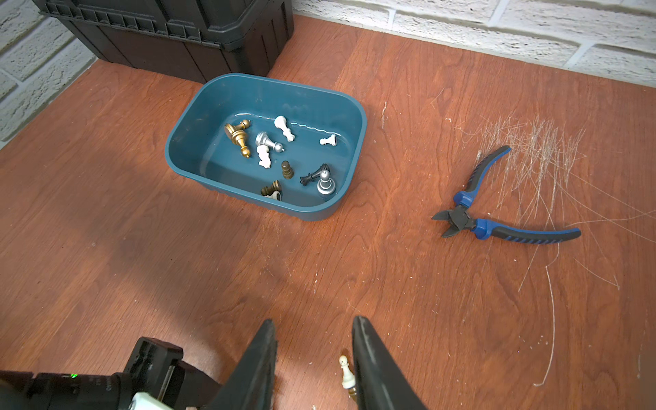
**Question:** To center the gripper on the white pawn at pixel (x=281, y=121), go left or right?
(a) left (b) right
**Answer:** (a) left

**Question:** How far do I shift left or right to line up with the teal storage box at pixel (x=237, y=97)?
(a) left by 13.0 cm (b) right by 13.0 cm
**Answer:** (a) left by 13.0 cm

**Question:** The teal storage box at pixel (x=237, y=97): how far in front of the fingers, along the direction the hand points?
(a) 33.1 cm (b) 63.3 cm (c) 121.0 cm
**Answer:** (a) 33.1 cm

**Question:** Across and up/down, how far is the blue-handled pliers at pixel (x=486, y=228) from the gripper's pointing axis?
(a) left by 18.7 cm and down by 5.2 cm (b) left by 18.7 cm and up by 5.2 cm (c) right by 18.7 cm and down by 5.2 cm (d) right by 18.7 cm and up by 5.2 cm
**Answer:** (c) right by 18.7 cm and down by 5.2 cm

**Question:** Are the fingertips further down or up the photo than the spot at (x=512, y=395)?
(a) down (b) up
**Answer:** (b) up

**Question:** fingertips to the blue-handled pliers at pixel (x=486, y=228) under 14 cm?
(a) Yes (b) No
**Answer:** (b) No

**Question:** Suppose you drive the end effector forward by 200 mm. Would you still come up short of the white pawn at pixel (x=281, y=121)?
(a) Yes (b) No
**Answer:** (a) Yes

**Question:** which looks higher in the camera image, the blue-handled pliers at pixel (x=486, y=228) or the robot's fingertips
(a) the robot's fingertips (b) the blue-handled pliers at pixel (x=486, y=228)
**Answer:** (b) the blue-handled pliers at pixel (x=486, y=228)

